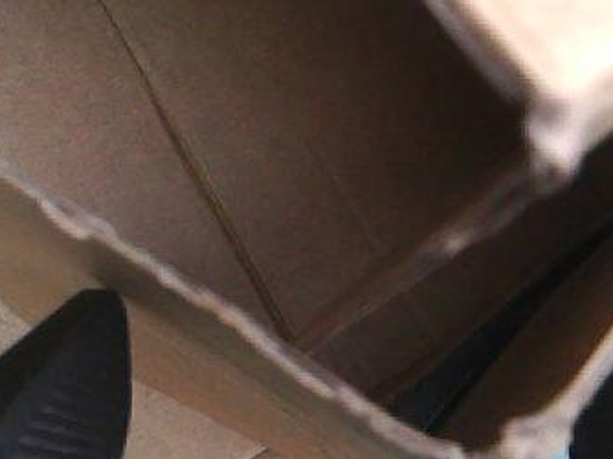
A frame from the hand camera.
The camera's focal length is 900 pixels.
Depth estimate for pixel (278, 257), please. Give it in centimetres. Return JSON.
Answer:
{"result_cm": 25.0}
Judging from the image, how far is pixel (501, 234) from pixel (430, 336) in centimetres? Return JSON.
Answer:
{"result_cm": 3.3}
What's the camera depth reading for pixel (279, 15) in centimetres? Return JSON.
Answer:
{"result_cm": 26.2}
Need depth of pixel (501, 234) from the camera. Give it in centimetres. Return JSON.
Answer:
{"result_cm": 24.4}
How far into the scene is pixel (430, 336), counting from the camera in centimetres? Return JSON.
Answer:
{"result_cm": 24.4}
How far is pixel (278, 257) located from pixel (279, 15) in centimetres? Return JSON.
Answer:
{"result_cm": 7.2}
